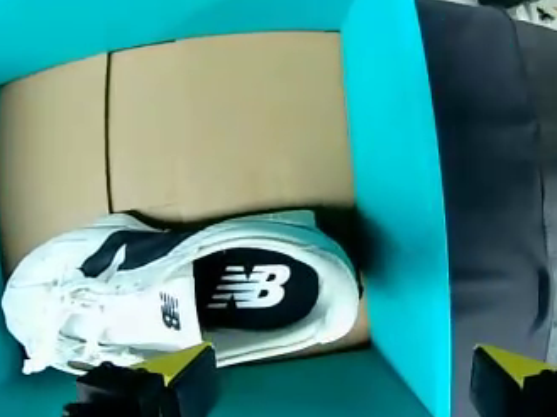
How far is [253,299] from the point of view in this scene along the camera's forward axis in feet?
0.787

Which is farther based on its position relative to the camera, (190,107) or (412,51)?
(190,107)

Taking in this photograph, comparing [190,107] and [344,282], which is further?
[190,107]

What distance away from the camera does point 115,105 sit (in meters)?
0.280

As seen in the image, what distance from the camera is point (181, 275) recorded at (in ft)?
0.654

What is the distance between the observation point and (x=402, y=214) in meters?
0.198

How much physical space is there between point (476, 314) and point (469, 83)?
0.233m

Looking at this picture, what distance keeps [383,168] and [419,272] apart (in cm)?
7.3

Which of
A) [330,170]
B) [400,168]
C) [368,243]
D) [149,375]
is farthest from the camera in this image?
[330,170]

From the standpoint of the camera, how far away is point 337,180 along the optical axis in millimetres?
289

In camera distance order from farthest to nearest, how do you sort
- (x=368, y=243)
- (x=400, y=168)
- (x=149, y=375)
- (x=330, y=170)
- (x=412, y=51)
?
(x=330, y=170) > (x=368, y=243) > (x=400, y=168) > (x=412, y=51) > (x=149, y=375)

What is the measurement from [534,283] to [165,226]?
37.4 cm

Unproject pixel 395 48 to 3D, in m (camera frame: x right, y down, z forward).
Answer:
(0.061, -0.089, 0.174)

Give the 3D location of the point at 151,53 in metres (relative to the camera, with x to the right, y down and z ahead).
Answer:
(-0.117, -0.134, 0.280)

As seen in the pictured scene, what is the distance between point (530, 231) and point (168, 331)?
349 mm

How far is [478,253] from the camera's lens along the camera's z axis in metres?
0.301

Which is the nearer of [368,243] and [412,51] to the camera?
[412,51]

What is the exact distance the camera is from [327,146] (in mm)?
289

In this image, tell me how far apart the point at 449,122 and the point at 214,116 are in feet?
0.695

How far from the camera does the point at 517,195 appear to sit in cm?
30.3

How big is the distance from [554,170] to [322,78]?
275mm

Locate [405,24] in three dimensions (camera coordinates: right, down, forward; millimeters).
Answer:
(62, -97, 159)

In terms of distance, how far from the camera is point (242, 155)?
0.285 meters
